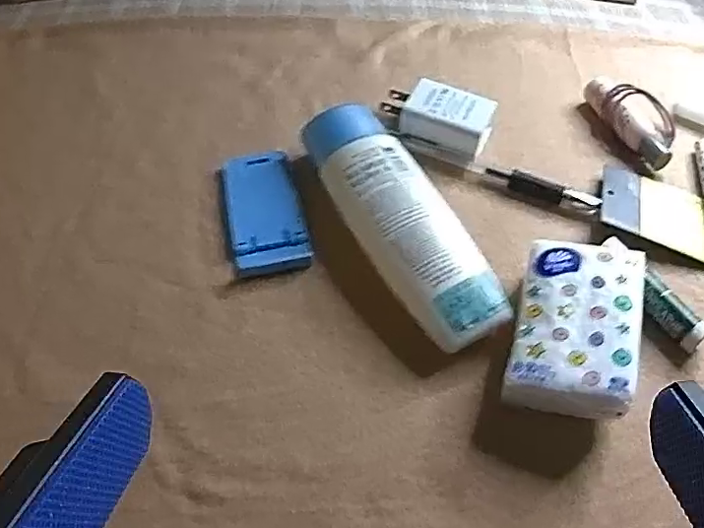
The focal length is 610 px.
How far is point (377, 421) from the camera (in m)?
0.253
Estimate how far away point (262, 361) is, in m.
0.268
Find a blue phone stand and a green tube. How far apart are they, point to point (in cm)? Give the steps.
Blue phone stand: at (262, 215), depth ~ 31.8 cm
Green tube: at (675, 308), depth ~ 28.1 cm
Gap in the image plane ~ 21.8 cm
Depth gap = 31.8 - 28.1 = 3.7 cm
Distance = sqrt(gap in the image plane**2 + depth gap**2) = sqrt(21.8**2 + 3.7**2) = 22.1 cm
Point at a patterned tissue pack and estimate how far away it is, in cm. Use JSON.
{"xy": [577, 330], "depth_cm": 25.3}
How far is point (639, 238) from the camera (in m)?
0.326
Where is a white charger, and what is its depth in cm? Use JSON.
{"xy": [446, 116], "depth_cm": 34.3}
